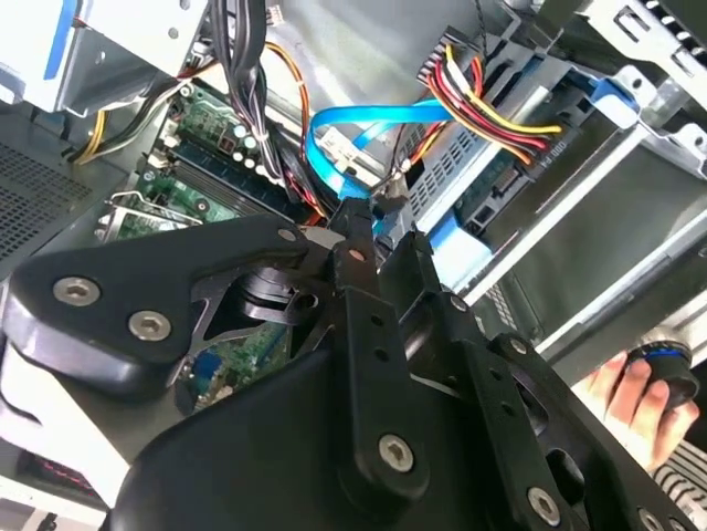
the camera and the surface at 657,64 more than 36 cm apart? nope
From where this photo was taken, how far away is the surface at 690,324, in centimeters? 41.4 cm
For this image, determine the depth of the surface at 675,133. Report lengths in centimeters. 16.2 cm
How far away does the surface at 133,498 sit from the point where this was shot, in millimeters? 50 mm
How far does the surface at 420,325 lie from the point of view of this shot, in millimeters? 119 mm
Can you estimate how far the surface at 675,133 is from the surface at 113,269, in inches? 7.5 in
